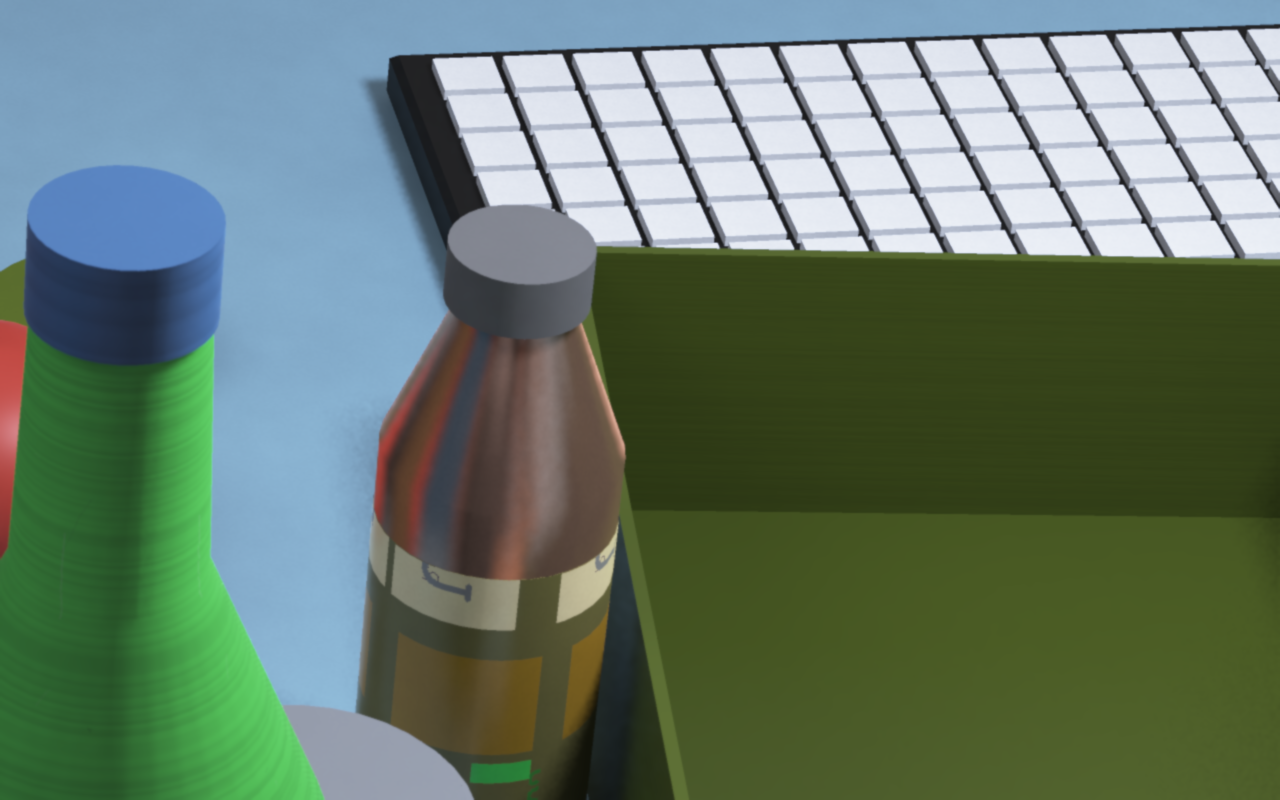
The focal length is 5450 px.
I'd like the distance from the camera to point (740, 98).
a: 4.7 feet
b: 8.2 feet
a

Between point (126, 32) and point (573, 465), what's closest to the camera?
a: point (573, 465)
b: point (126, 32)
a

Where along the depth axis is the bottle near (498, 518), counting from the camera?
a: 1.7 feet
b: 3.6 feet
b

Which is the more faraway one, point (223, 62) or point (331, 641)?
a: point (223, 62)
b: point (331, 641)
a

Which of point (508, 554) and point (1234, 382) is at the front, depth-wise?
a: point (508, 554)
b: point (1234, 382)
a

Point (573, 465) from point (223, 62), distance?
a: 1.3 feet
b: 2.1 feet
a

